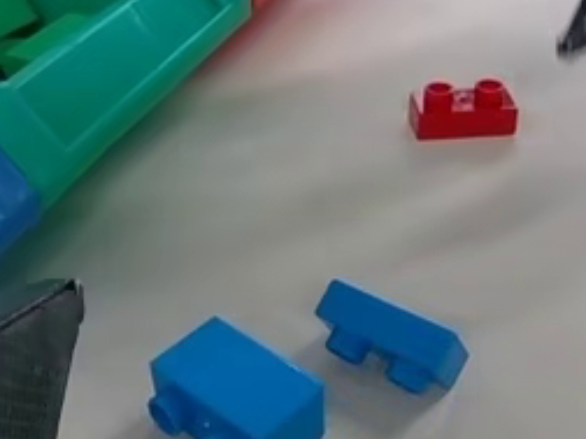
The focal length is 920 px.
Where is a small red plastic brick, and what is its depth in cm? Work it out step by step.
Position in the image: (445, 114)
Opposite edges: (409, 113), (516, 106)
Size in pixels = sqrt((516 - 409)**2 + (113 - 106)**2) = 107 px
Actual size ~ 3.2 cm
Depth = focal length * actual size / size in pixels = 920 * 3.2 / 107 = 27.5 cm
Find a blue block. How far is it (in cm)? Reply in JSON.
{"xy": [243, 400], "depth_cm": 17.9}
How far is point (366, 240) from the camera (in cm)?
24.3
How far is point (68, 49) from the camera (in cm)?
23.0
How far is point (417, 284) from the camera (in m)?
0.229
